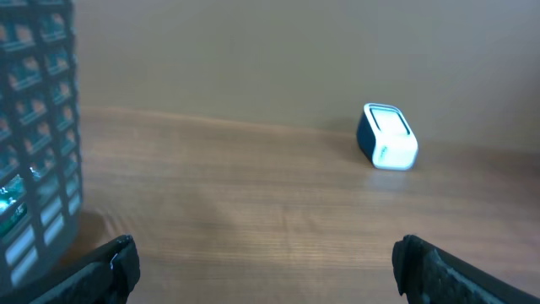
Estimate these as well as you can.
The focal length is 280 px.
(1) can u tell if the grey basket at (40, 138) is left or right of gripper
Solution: left
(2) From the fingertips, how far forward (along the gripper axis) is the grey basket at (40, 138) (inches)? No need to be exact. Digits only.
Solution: 4
